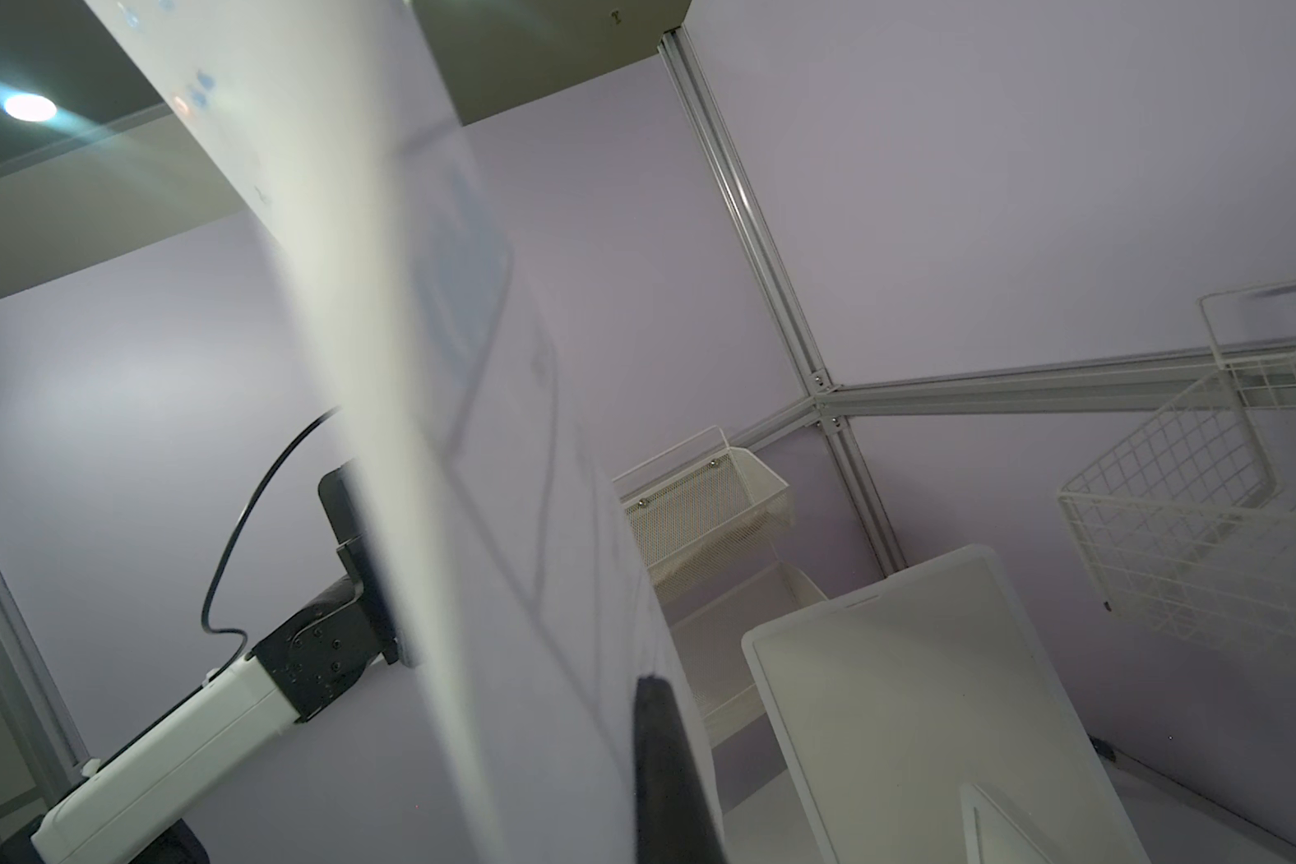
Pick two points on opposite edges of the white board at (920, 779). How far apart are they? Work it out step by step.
Actual size ≈ 22.6 cm
Opposite edges: (810, 823), (1077, 718)
Size in pixels = √((1077 - 810)² + (823 - 718)²) = 287 px
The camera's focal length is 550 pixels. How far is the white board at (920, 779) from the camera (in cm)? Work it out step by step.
Distance = focal length × actual size / size in pixels = 550 × 22.6 / 287 = 43.3 cm
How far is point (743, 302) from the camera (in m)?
0.815
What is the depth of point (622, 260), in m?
0.782
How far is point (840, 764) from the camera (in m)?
0.474
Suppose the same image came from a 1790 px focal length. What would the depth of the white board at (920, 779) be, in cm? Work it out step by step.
Distance = focal length × actual size / size in pixels = 1790 × 22.6 / 287 = 141.0 cm
